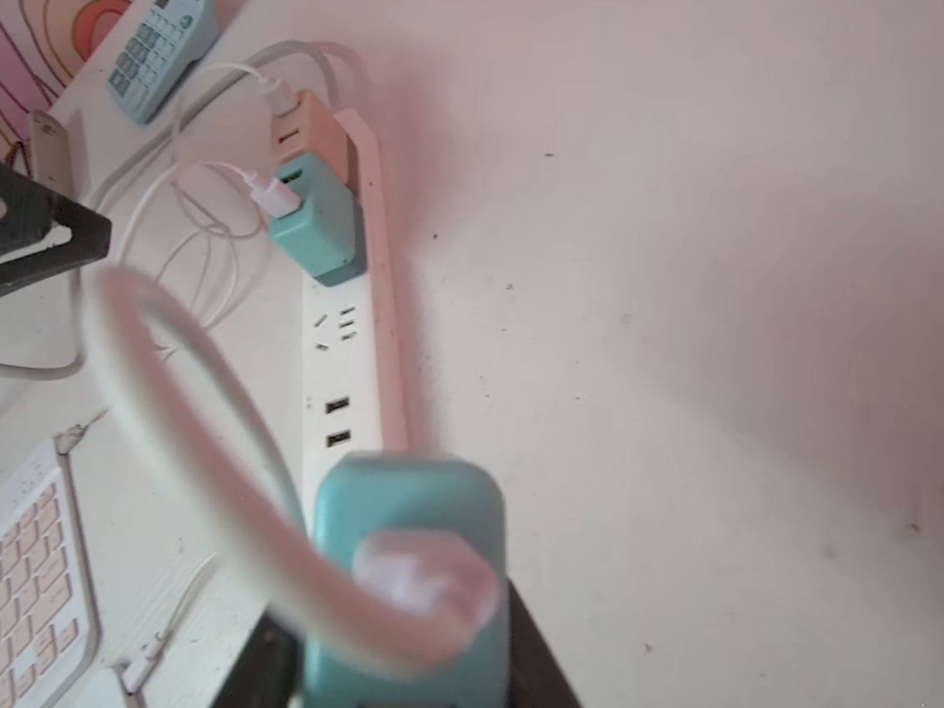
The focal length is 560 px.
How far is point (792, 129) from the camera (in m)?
0.224
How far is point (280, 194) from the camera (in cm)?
23.9
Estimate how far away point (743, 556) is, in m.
0.176
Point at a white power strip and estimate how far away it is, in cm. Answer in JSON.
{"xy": [352, 379], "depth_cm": 25.1}
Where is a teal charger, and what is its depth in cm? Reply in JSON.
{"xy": [313, 234], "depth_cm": 24.6}
